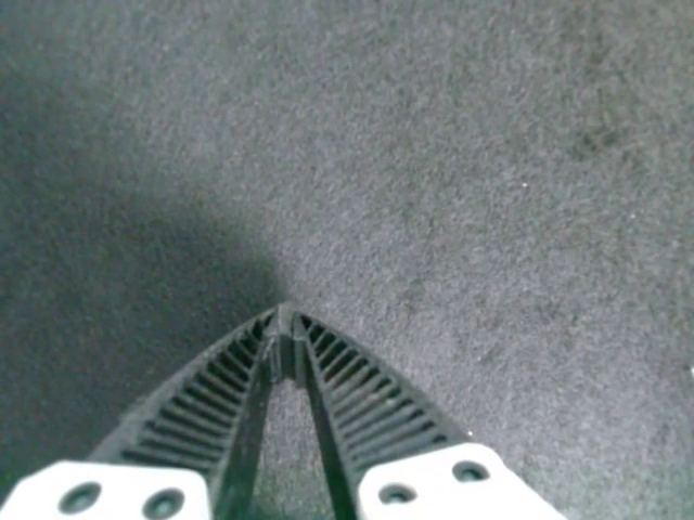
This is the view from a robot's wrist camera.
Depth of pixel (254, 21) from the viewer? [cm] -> That's 14.9 cm.
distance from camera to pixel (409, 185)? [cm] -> The depth is 15.2 cm.
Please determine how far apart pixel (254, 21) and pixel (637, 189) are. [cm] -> Around 12.7 cm.
